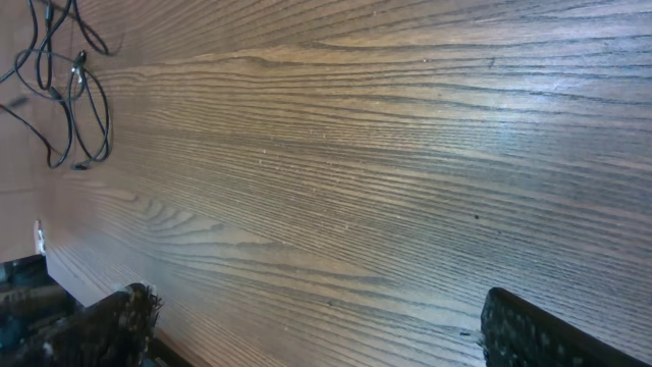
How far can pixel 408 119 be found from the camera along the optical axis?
0.21 metres

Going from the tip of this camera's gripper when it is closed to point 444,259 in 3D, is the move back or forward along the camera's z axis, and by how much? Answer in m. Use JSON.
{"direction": "forward", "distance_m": 0.112}

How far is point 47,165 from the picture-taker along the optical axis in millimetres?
640

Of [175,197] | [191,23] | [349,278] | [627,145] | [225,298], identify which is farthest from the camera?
[175,197]

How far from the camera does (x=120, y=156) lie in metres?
0.45

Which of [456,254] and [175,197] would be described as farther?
[175,197]

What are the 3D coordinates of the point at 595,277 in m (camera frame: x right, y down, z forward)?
(0.135, 0.048, 0.163)

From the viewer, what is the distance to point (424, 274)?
0.707 ft

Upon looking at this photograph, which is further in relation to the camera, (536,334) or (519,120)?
(519,120)

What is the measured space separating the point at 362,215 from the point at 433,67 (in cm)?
10.8

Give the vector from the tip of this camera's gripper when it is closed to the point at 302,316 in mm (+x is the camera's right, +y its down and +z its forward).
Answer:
(-18, 82, 193)

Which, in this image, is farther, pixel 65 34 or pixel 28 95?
pixel 28 95

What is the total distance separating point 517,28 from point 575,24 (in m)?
0.02

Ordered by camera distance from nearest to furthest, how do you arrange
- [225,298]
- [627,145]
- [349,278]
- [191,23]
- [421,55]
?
1. [627,145]
2. [421,55]
3. [349,278]
4. [191,23]
5. [225,298]

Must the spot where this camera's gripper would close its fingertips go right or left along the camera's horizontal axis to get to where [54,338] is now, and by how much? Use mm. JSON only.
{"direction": "left", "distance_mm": 52}

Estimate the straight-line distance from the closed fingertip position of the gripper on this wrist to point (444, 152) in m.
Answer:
0.14

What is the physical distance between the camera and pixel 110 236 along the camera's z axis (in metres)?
0.51

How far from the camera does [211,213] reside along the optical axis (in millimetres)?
343

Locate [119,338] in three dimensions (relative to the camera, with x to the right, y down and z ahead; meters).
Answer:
(-0.050, 0.039, 0.081)

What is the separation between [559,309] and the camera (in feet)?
0.57

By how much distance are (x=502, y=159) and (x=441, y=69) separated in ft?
0.20

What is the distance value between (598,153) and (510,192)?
42mm

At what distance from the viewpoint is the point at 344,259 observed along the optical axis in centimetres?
25.1

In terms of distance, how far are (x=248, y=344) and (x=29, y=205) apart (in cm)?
68.4

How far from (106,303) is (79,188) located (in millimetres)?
598

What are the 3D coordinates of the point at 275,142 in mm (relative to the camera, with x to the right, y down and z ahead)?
(-40, -33, 276)

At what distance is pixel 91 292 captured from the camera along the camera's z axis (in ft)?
1.96
